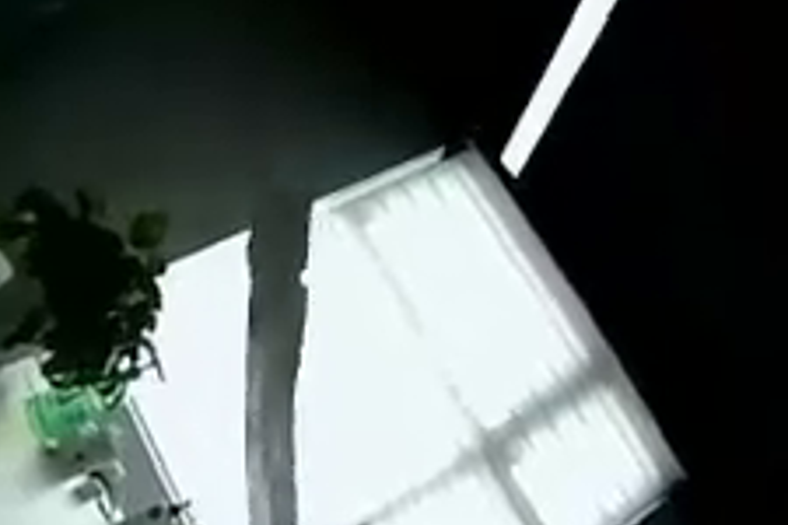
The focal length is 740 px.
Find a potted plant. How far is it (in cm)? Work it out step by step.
Position in the image: (82, 299)
Opposite edges: (0, 289), (157, 303)
Span in the image = √((157 - 0)² + (303 - 289)²) = 158 px
Real span ≈ 27.3 cm
Depth = focal length · real span / span in the image = 740 · 27.3 / 158 = 127.9 cm
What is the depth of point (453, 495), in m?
2.648
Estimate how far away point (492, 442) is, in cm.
274.3
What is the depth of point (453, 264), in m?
3.030
